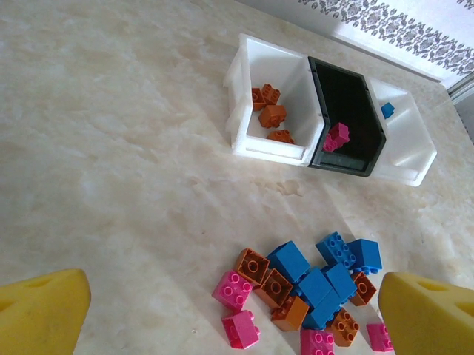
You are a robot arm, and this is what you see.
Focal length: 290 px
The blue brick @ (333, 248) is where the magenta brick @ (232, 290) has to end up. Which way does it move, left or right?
right
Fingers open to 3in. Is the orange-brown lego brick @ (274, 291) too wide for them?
no
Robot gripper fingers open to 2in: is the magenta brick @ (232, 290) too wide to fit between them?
no
